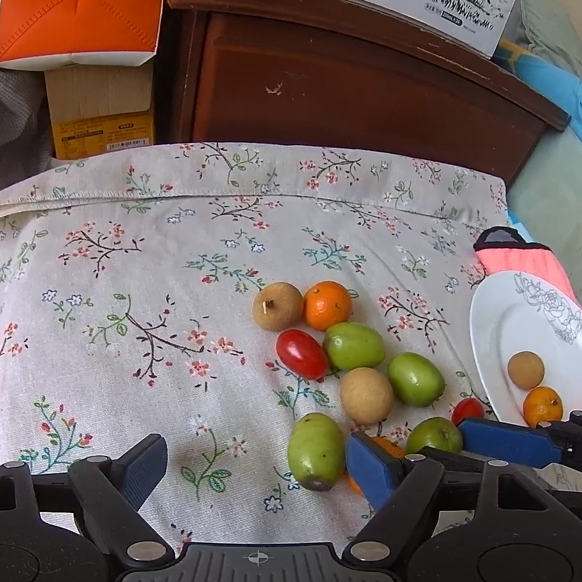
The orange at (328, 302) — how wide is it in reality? 29 millimeters
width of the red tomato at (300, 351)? 21 millimeters
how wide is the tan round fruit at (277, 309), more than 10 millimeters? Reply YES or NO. YES
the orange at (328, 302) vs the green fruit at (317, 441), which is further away the orange
